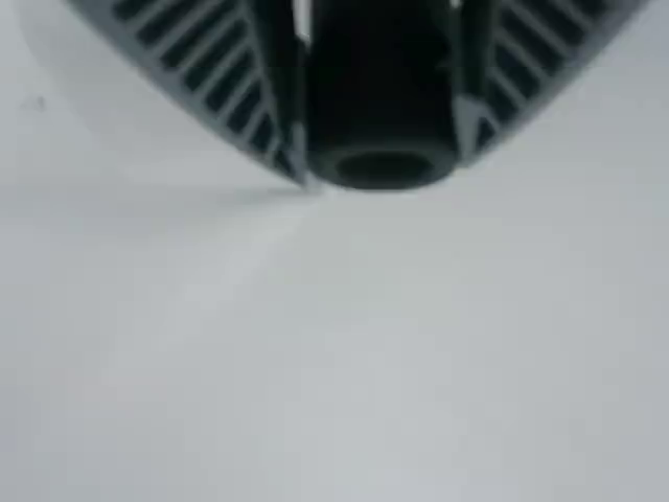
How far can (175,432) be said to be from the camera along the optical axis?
7.24 inches

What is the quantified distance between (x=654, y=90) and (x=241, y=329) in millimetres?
207

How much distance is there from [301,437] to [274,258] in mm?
72

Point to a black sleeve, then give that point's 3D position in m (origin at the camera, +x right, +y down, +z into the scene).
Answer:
(383, 105), at (0.010, -0.026, 0.089)

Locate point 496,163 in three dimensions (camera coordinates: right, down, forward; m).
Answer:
(0.071, -0.034, 0.201)

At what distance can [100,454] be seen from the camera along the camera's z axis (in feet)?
0.593

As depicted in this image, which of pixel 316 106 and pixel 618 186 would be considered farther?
pixel 618 186

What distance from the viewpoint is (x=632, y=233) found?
0.208m

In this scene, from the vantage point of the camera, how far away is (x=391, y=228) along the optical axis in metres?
0.195

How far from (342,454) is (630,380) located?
0.423ft

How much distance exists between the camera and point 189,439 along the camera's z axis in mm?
185

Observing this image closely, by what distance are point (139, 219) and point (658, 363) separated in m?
0.227

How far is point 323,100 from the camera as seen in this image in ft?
0.305

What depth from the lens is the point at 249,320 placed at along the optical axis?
18.8cm

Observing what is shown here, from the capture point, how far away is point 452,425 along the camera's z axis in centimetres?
19.7

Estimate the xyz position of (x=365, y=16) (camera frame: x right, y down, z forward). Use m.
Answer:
(0.007, -0.042, 0.089)

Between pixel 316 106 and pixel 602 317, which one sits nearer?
pixel 316 106
